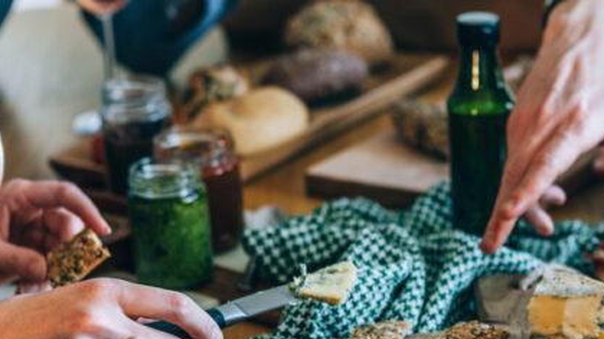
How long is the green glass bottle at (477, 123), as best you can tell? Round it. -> approx. 0.2m
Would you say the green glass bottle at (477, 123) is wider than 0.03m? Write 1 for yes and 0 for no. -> 1
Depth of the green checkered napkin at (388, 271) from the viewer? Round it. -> approx. 1.3m
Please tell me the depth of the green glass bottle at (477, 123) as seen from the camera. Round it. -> approx. 1.4m
